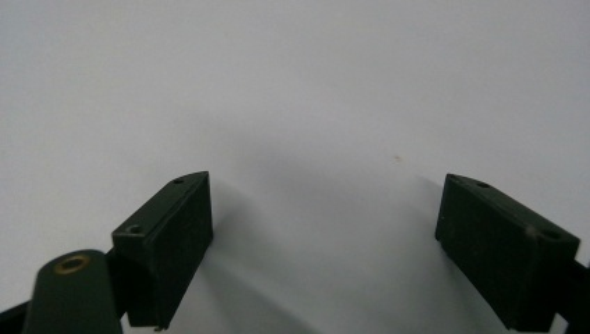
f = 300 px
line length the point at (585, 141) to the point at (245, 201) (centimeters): 13.7
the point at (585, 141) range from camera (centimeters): 12.1
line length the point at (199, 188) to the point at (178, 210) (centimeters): 1.2
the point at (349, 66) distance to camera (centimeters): 14.2
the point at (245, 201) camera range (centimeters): 10.9
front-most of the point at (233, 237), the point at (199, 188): point at (199, 188)
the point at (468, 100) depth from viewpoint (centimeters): 13.1
